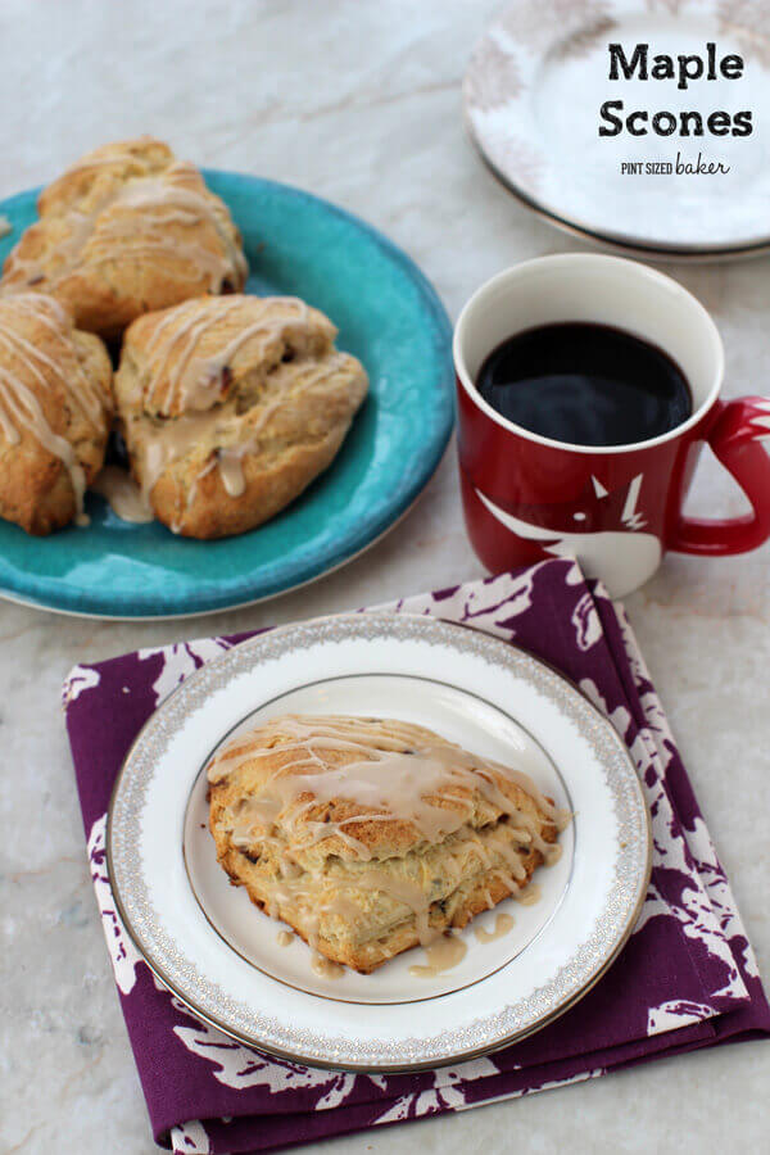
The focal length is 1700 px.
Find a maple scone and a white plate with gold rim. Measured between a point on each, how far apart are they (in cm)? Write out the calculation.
Maple scone: at (371, 830), depth: about 51.0 cm
White plate with gold rim: at (393, 995), depth: about 51.2 cm
Gap in the image plane: about 5.0 cm
Depth gap = 51.2 - 51.0 = 0.2 cm
Straight-line distance = sqrt(gap in the image plane^2 + depth gap^2) = sqrt(5.0^2 + 0.2^2) = 5.0 cm
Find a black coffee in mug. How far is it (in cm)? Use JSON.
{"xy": [587, 385], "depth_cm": 59.3}
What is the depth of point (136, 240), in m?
0.669
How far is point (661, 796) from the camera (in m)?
0.561
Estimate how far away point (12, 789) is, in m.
0.592
